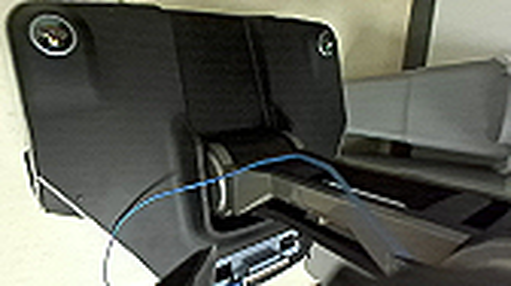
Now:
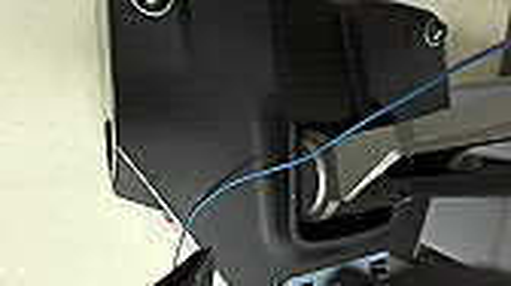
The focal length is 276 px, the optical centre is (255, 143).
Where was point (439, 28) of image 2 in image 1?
[330, 41]
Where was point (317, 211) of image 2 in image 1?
[222, 210]
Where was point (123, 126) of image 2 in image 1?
[41, 159]
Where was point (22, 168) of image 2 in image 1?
out of view
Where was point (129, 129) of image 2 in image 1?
[48, 157]
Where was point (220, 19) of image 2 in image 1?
[127, 50]
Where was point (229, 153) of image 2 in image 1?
[146, 169]
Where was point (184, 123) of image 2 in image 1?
[101, 147]
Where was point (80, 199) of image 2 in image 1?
[13, 214]
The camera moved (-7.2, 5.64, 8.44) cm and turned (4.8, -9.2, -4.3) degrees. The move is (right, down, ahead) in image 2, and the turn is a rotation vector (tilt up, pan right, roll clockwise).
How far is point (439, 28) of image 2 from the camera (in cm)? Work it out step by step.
In image 1: (330, 41)
Lens distortion: small
Corrected for the turn = (330, 41) rotated by (-4.8, 9.2, 4.3) degrees = (384, 69)
Parallax in x = 384 − 439 = -55 px
Pixels from centre = 384 − 255 = 129 px
Depth = (focal length × move right − pixels from centre × move ahead) ÷ parallax = (276 × (-7.2) − 129 × 8.44) ÷ (-55) = (-1987.2 − 1088.76) ÷ (-55) = -3075.96 ÷ (-55) = 55.9 cm
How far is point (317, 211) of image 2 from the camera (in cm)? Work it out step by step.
In image 1: (222, 210)
Lens distortion: small
Corrected for the turn = (222, 210) rotated by (-4.8, 9.2, 4.3) degrees = (260, 233)
Parallax in x = 260 − 317 = -57 px
Pixels from centre = 260 − 255 = 5 px
Depth = (focal length × move right − pixels from centre × move ahead) ÷ parallax = (276 × (-7.2) − 5 × 8.44) ÷ (-57) = (-1987.2 − 42.2) ÷ (-57) = -2029.4 ÷ (-57) = 35.6 cm
